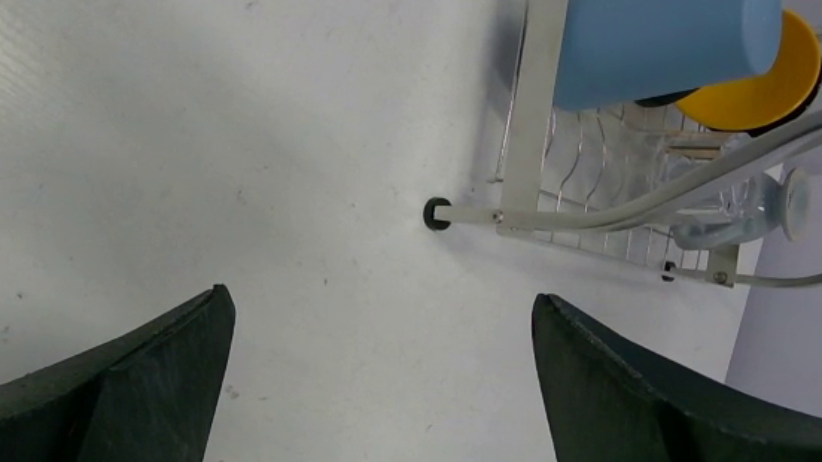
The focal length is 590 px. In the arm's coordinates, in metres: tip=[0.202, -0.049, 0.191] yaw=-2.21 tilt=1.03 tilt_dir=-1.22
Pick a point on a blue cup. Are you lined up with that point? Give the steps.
Blue cup: at (667, 36)
Going straight down, the gripper lands at: (140, 243)
Gap right in the image ≈ 0.249 m
Gap up in the image ≈ 0.118 m
Image right, in the arm's axes = (cos(yaw), sin(yaw)) = (cos(-2.21), sin(-2.21)) = (-0.597, -0.803)
Image up, in the arm's axes = (-sin(yaw), cos(yaw)) = (0.803, -0.597)
Move = gap right · image right + gap up · image up = 0.249 · (-0.597, -0.803) + 0.118 · (0.803, -0.597) = (-0.054, -0.270) m
Goal = tip + move = (0.202, -0.049) + (-0.054, -0.270) = (0.148, -0.319) m
Length of the move = √((-0.054)² + (-0.270)²) = 0.275 m
Lined up (within 0.02 m)? 0.275 ≥ 0.02, so no
